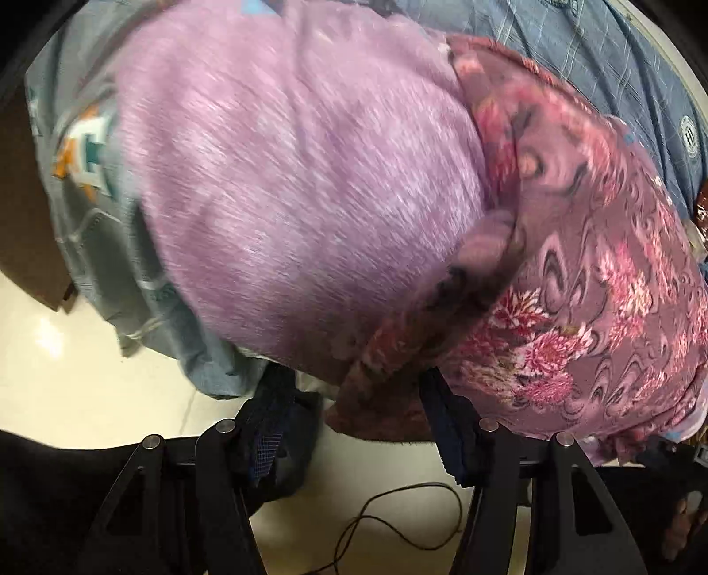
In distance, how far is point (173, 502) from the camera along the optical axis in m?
0.044

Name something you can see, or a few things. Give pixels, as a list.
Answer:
- brown box (27, 248)
- grey-blue bedsheet (575, 58)
- lilac cloth (288, 177)
